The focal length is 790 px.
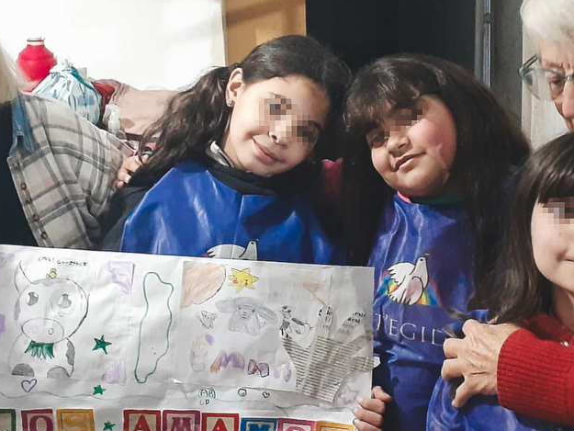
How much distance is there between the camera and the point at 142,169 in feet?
3.96

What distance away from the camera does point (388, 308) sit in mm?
1044

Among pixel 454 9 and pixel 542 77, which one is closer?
pixel 542 77

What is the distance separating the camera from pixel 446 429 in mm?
965

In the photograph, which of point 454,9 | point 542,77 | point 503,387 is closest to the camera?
point 503,387

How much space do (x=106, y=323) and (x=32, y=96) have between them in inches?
16.2

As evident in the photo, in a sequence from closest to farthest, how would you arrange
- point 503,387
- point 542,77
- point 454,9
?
1. point 503,387
2. point 542,77
3. point 454,9

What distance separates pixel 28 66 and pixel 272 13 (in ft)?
2.37

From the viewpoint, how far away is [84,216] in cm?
121

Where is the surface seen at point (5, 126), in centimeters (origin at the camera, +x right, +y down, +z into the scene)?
(-43, -14, 118)

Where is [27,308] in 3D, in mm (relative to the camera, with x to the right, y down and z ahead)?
(-350, 125, 1043)

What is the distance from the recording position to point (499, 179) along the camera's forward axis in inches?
40.7

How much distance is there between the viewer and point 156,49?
262 centimetres

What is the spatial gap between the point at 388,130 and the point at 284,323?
285 millimetres

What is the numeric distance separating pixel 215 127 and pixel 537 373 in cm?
57

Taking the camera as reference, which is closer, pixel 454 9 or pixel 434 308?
pixel 434 308

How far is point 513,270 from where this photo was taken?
37.5 inches

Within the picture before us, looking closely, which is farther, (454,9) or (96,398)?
(454,9)

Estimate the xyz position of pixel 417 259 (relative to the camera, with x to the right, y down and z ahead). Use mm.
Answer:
(168, 57, 1033)

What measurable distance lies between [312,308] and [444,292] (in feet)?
0.56

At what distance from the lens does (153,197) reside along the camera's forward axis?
1152mm

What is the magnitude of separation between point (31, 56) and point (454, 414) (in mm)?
1584

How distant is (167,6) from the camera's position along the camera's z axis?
2603 mm
